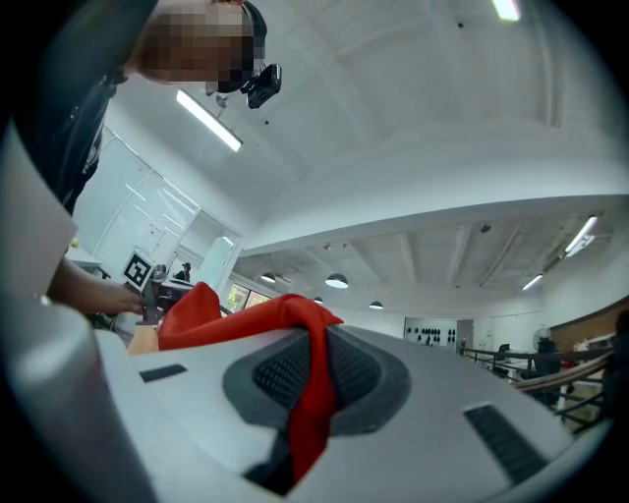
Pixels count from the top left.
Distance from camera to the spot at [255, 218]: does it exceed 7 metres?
no

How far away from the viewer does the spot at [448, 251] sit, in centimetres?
around 371.1 centimetres

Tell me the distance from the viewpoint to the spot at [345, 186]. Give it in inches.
around 78.9 inches

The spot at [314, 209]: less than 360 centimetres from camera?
yes

